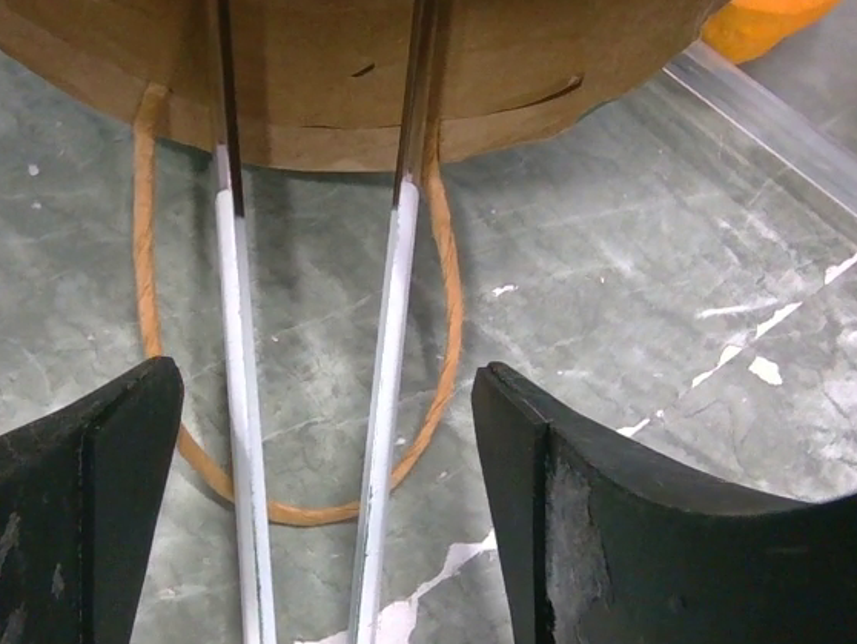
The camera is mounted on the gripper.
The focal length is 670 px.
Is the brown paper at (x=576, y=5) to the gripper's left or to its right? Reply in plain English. For alignment with the brown paper at (x=576, y=5), the direction of travel is right.
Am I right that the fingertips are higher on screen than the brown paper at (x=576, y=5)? No.
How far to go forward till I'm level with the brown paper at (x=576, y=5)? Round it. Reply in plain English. Ignoring sideways offset, the brown paper at (x=576, y=5) is ahead of the fingertips along the approach axis by 9 centimeters.
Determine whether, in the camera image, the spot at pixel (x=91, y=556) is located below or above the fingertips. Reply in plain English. In the camera image, the spot at pixel (x=91, y=556) is below the fingertips.
